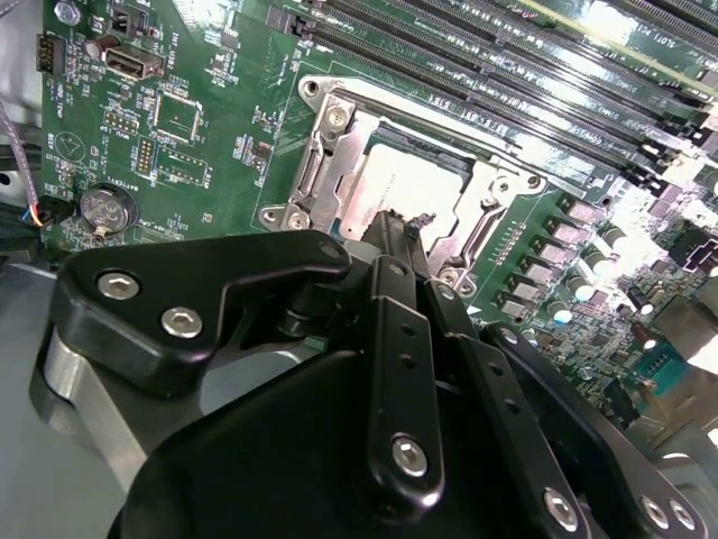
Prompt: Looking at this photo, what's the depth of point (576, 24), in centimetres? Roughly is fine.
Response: I'd say 15cm.

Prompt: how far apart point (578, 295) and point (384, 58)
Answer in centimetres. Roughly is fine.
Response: Straight line: 13cm.

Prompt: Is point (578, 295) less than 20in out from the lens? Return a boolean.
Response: true

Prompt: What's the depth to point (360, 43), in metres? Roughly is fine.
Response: Close to 0.15m.

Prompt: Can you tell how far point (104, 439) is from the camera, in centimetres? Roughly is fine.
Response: Its depth is about 7cm.

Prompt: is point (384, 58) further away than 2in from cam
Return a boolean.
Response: true

